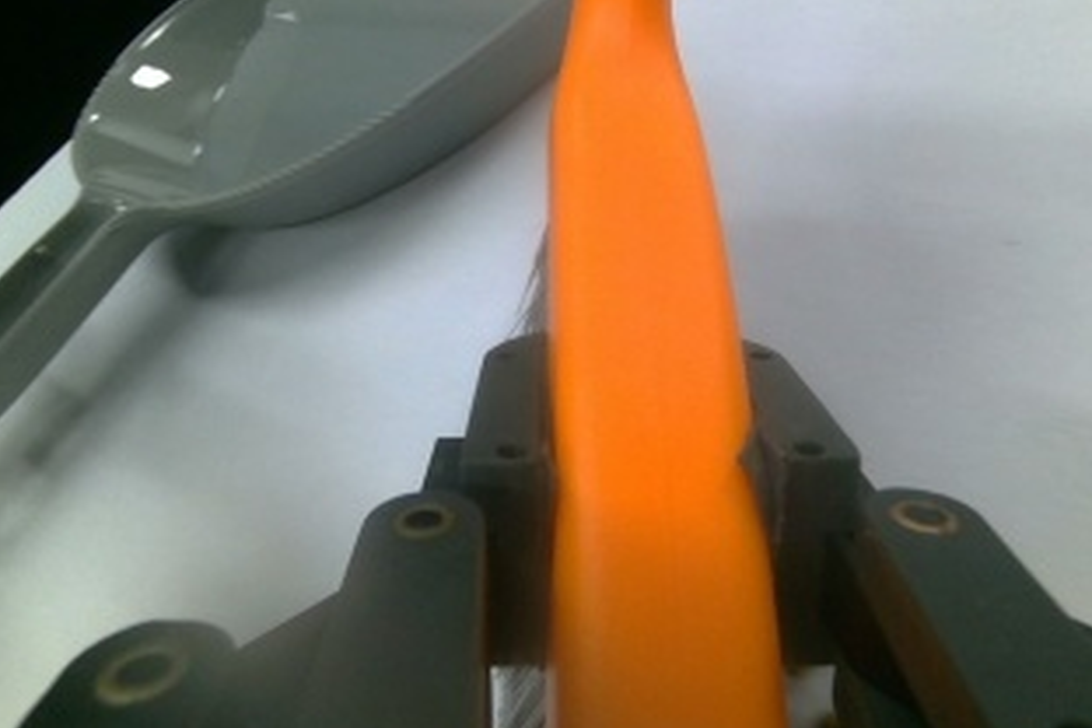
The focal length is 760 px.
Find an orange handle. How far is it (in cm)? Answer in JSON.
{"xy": [666, 670], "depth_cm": 6.8}
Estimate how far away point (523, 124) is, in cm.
21.5
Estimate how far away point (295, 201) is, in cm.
20.8
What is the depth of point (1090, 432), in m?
0.117
